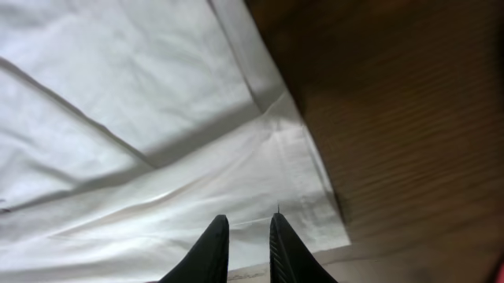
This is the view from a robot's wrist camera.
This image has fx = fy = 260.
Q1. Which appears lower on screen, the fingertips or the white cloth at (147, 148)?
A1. The fingertips are lower in the shot.

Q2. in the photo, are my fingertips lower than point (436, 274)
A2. No.

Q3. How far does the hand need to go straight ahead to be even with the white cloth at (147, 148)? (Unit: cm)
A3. 11.0 cm.

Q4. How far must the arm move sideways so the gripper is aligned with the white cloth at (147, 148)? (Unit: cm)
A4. My estimate is 8.2 cm to the left.

